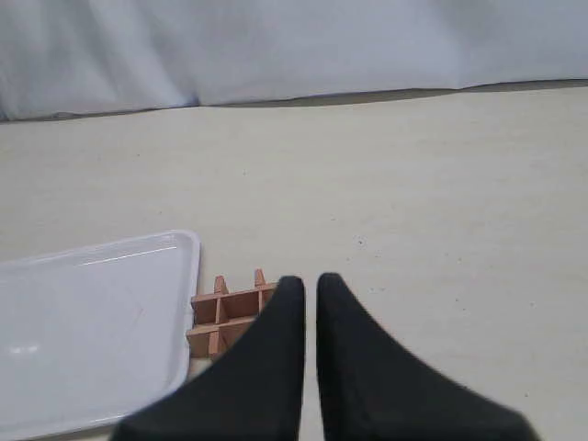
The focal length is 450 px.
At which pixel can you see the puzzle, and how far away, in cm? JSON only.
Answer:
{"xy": [228, 313], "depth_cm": 35.8}

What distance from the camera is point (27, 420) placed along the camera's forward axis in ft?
1.012

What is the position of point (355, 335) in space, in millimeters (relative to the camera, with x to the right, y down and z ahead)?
(11, 25, 84)

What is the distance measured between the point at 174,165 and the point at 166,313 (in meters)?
0.247

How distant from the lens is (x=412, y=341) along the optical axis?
315mm

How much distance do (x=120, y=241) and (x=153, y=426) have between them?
1.390 feet

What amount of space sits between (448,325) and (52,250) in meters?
0.382

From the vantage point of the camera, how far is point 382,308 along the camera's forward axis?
13.41 inches

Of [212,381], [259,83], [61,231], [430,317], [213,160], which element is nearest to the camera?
[212,381]

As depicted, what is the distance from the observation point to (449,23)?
57.5 cm

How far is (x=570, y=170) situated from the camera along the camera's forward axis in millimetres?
449

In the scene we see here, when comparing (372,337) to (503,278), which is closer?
(372,337)

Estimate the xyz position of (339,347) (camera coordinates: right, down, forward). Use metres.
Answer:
(0.008, 0.025, 0.079)

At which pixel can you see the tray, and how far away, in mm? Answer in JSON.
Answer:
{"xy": [93, 332], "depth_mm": 363}

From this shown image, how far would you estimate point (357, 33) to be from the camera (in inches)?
23.61

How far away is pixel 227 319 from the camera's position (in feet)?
1.166

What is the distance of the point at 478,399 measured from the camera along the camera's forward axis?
0.201 feet

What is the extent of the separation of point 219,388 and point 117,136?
2.172 ft

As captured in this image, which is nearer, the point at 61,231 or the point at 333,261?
the point at 333,261
